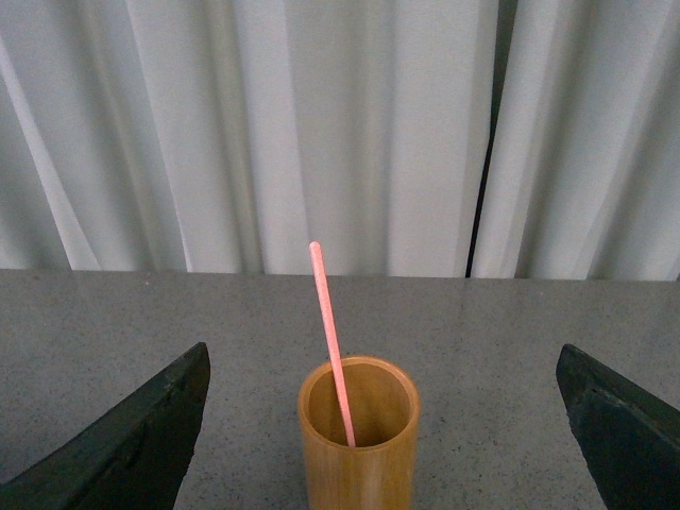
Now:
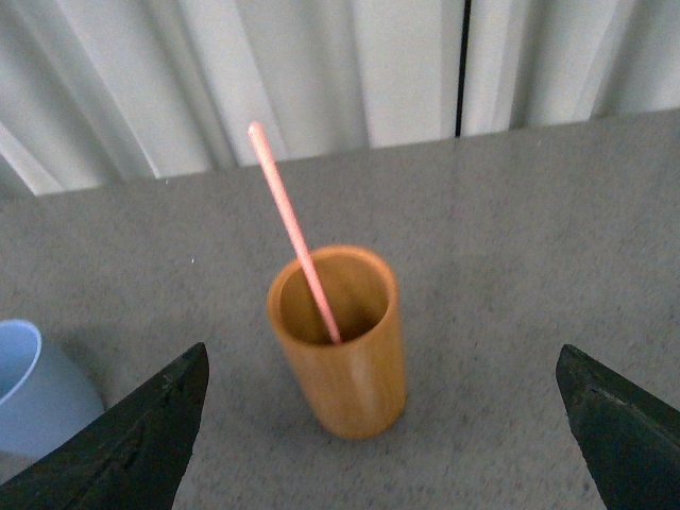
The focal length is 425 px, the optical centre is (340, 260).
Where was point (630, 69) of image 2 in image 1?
[621, 242]
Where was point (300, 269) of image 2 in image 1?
[330, 371]
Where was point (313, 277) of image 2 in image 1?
[341, 381]
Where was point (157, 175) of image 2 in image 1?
[189, 270]
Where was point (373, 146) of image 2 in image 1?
[391, 274]
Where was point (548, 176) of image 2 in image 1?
[550, 324]
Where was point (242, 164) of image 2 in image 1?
[269, 272]
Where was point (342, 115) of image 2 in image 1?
[367, 243]
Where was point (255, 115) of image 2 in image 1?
[290, 231]
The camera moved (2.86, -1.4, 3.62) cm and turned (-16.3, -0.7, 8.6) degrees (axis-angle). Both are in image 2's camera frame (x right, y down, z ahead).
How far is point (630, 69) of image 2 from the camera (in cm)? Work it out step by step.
Same point in image 1: (621, 242)
Lens distortion: small
Without the rotation = (621, 242) rotated by (16.3, 0.7, -8.6) degrees = (633, 69)
Shift in x = 633 - 630 = 3 px, too small to triangulate
Estimated depth: about 56.4 cm
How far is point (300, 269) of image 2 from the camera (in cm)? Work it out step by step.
Same point in image 1: (330, 371)
Lens distortion: small
Without the rotation = (330, 371) rotated by (16.3, 0.7, -8.6) degrees = (343, 248)
Shift in x = 343 - 300 = 43 px
Pixels from centre = 343 - 340 = 3 px
Depth = (focal length * move right - pixels from centre * move ahead) / shift = (425 * 2.86 - 3 * 3.62) / 43 = (1215.5 - 10.86) / 43 = 1204.64 / 43 = 28.0 cm
